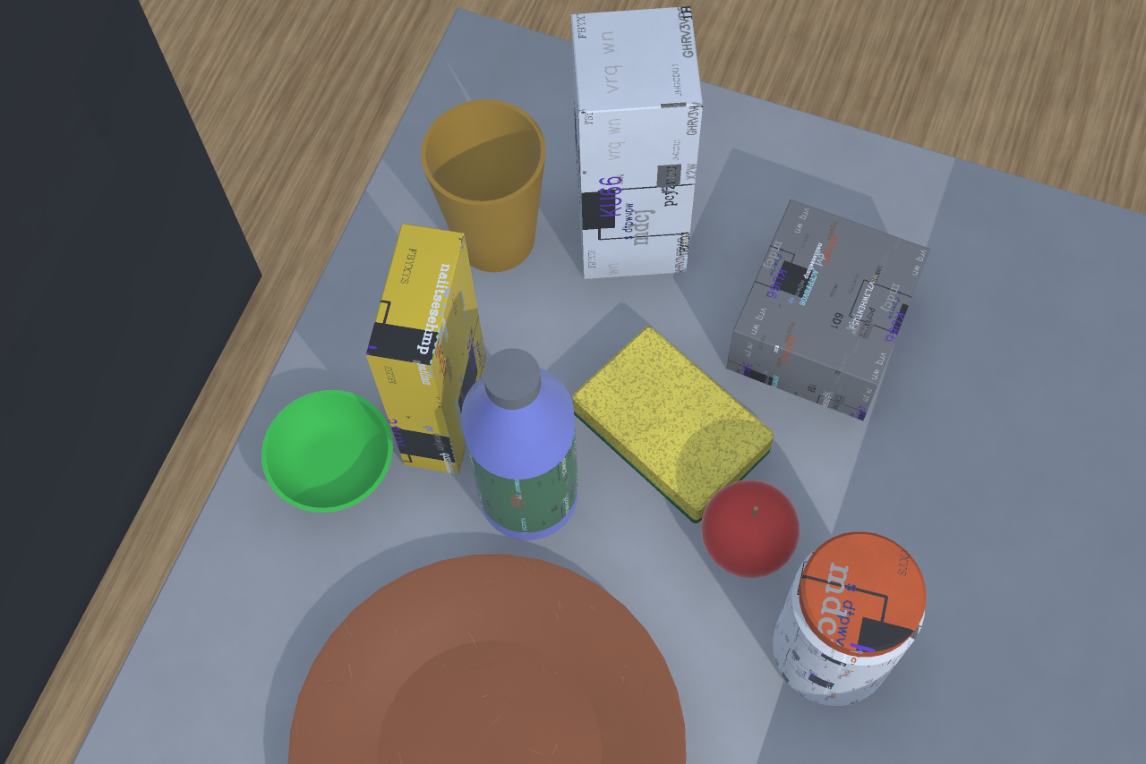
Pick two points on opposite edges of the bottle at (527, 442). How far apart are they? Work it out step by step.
Physical size: about 6.0 cm
Edges: (468, 454), (575, 433)
Size in the image = sqrt((575 - 468)^2 + (454 - 433)^2) = 109 px
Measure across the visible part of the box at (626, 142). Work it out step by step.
Physical size: about 7.1 cm
Edges: (576, 144), (699, 140)
Size in the image = sqrt((699 - 576)^2 + (144 - 140)^2) = 123 px
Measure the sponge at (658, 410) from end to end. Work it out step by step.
Physical size: about 11.2 cm
Edges: (607, 363), (736, 480)
Size in the image = sqrt((736 - 607)^2 + (480 - 363)^2) = 174 px
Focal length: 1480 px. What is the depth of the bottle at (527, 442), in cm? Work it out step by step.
Depth = focal length * physical size / size in the image = 1480 * 6.0 / 109 = 81.5 cm
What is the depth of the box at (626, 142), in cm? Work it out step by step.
Depth = focal length * physical size / size in the image = 1480 * 7.1 / 123 = 85.4 cm
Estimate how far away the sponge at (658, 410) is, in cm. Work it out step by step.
Depth = focal length * physical size / size in the image = 1480 * 11.2 / 174 = 95.3 cm
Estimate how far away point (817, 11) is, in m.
1.896
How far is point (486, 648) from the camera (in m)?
0.903
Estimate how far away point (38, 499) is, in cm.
141.6
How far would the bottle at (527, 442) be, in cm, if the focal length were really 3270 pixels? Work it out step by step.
Depth = focal length * physical size / size in the image = 3270 * 6.0 / 109 = 180.0 cm
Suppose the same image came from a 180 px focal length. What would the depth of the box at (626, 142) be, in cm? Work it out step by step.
Depth = focal length * physical size / size in the image = 180 * 7.1 / 123 = 10.4 cm
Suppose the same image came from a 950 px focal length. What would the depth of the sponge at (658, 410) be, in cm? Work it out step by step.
Depth = focal length * physical size / size in the image = 950 * 11.2 / 174 = 61.1 cm
